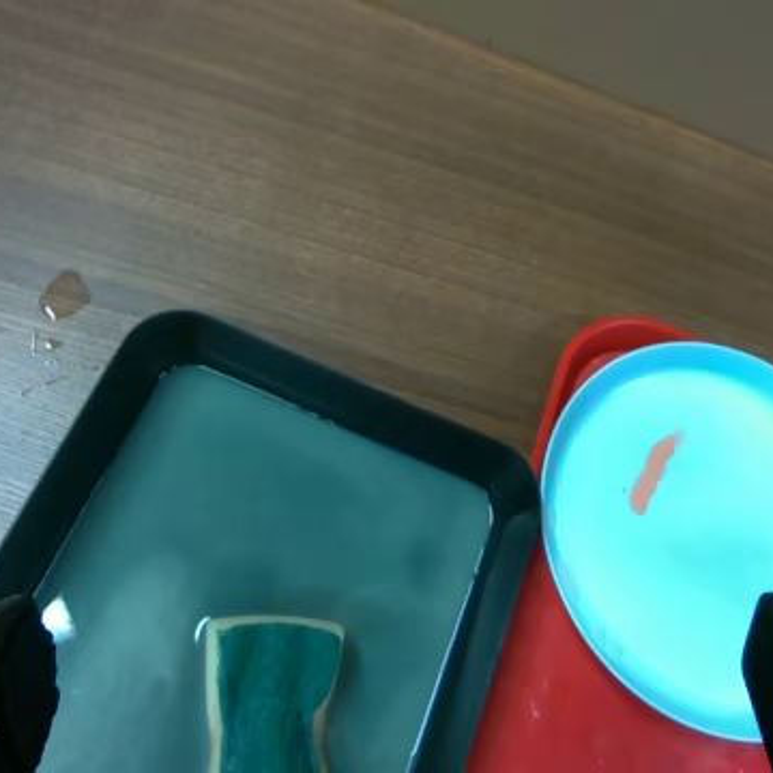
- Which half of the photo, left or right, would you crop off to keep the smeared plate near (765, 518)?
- Left.
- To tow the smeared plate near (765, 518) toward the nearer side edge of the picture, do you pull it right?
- Yes.
